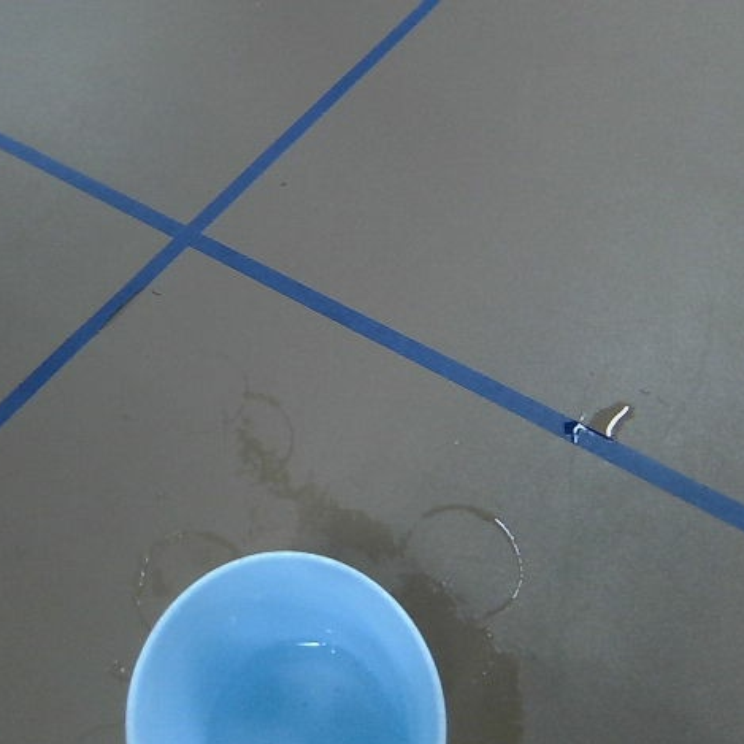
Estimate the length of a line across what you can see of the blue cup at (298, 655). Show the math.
Actual span ≈ 7.5 cm
Edges: (138, 655), (432, 655)
Span in pixels = 432 − 138 = 294 px
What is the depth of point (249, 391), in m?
0.322
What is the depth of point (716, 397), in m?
0.297
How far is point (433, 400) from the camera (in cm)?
31.0
